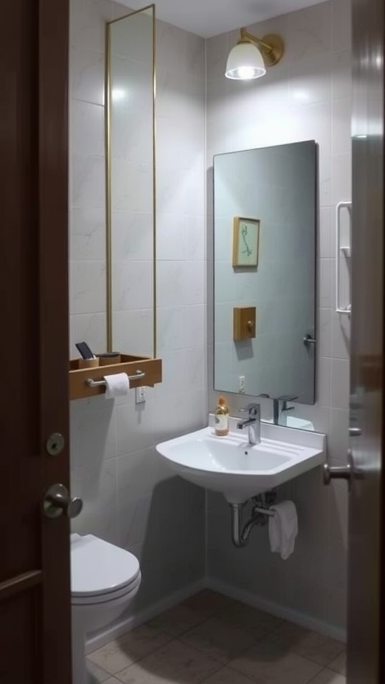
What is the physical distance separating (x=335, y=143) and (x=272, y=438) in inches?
50.4

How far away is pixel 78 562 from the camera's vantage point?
2.28 m

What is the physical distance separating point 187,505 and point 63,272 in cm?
187

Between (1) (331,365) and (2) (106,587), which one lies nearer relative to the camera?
(2) (106,587)

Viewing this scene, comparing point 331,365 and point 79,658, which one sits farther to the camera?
point 331,365

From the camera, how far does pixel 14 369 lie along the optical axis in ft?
4.77

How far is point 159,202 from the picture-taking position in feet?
9.28

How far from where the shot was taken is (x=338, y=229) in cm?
256

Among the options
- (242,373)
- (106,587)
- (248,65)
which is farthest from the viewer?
(242,373)

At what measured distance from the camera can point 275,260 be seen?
2834 mm

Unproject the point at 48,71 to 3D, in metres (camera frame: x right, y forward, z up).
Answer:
(-0.33, 1.47, 0.62)

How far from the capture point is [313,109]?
265 cm

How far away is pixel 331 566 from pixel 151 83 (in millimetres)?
2152

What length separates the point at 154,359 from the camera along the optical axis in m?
2.58

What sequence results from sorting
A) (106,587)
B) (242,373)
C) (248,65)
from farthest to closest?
(242,373), (248,65), (106,587)

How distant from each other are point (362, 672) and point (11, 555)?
86cm

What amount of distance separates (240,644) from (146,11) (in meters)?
2.59

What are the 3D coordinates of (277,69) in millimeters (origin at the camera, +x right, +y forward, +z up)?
(364, 2744, 1162)

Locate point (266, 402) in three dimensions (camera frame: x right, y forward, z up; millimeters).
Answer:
(336, 2922, -275)

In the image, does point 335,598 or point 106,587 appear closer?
point 106,587

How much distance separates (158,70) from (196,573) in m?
2.35

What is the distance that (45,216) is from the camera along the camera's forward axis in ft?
4.85

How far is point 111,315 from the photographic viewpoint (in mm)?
2613
